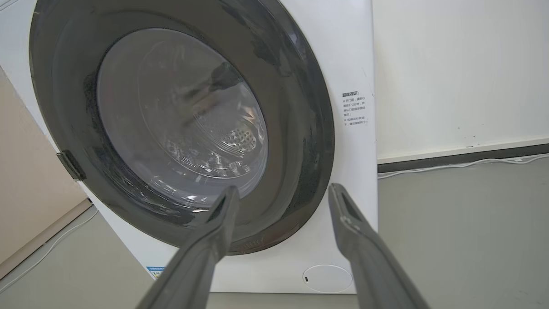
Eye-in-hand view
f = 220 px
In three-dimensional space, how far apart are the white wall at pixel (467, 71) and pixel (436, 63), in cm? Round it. Roughly 8 cm in a straight line.
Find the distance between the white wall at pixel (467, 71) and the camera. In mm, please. It's 540 mm away.
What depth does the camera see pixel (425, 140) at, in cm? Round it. 65 cm, roughly.
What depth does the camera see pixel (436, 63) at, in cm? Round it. It's 54 cm away.
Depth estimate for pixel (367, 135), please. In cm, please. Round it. Approximately 26 cm.
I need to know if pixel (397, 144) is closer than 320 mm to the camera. no
